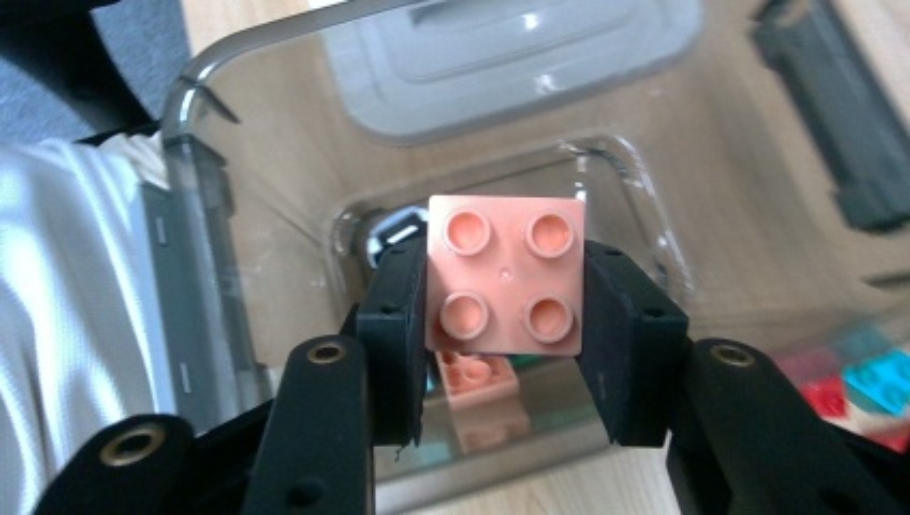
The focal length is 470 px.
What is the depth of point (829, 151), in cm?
17.3
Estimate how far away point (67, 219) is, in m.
0.279
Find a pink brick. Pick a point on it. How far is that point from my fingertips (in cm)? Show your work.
Where the fingertips would meet: at (490, 283), depth ≈ 11.2 cm
Pink brick: at (503, 241), depth ≈ 10.5 cm
Ahead = object depth - fingertip depth = 10.5 - 11.2 = -0.7 cm
Right of the fingertips ≈ 0.2 cm
Down from the fingertips ≈ -1.0 cm
Distance = √(ahead² + right² + down²) = √((-0.7)² + 0.2² + (-1.0)²) = 1.2 cm
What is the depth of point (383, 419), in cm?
7.8
